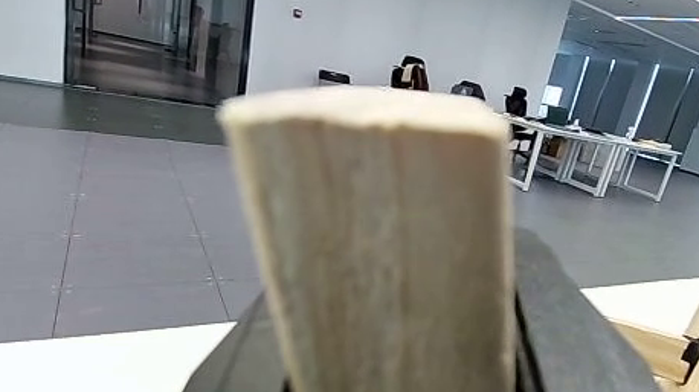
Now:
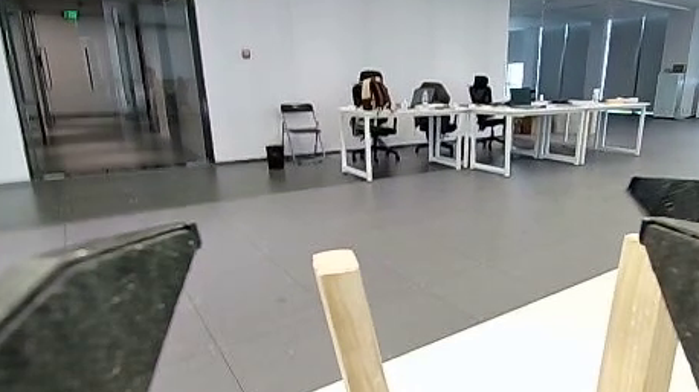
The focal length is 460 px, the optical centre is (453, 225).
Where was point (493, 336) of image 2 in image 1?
hidden
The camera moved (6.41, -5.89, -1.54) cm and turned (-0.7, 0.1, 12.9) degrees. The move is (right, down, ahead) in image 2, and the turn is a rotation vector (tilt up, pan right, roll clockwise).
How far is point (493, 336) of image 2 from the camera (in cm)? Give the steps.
Same point in image 1: hidden, so can't triangulate
Estimated depth ≈ 59.9 cm
